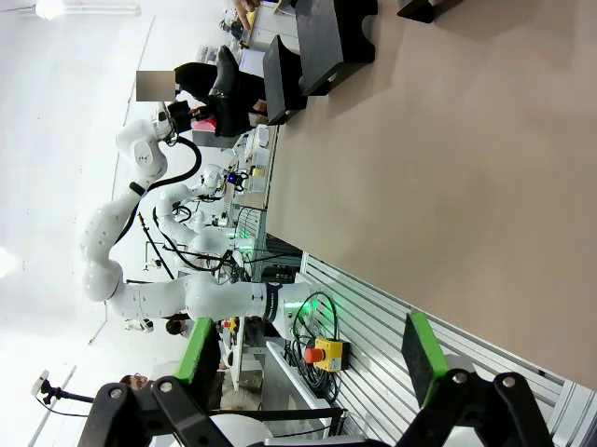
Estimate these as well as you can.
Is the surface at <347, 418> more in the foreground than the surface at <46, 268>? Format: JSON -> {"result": true}
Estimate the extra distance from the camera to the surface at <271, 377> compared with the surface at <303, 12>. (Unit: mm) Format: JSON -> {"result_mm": 535}
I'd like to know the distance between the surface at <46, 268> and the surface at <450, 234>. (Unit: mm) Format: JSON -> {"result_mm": 5384}
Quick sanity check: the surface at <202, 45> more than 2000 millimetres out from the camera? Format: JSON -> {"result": true}
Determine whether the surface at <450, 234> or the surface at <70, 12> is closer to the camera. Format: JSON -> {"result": "surface at <450, 234>"}
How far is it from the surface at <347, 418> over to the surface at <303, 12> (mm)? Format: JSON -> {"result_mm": 972}
